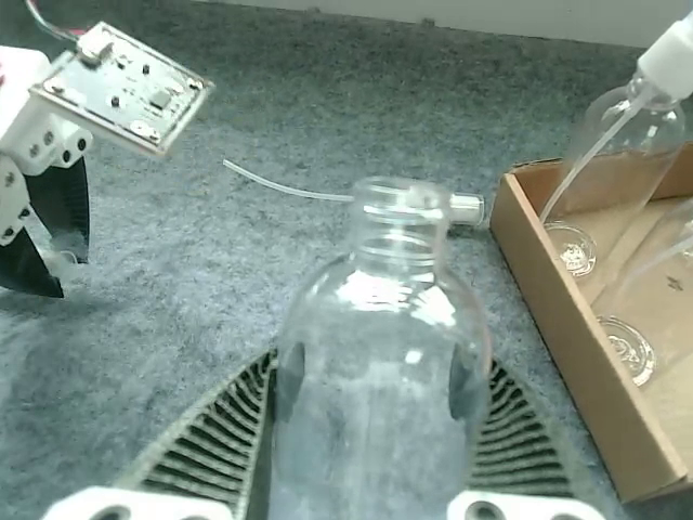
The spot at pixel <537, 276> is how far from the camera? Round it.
Roughly 0.23 metres.
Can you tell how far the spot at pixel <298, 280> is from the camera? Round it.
Roughly 0.26 metres.
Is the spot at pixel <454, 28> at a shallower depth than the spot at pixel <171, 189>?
No
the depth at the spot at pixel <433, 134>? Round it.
Somewhere near 0.33 metres.
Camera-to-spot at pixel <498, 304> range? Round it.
The camera is 0.25 metres from the spot at pixel <498, 304>.
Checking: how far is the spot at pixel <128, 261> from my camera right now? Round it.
Somewhere near 0.26 metres.
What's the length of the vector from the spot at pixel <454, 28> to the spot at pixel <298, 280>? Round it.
0.28 metres
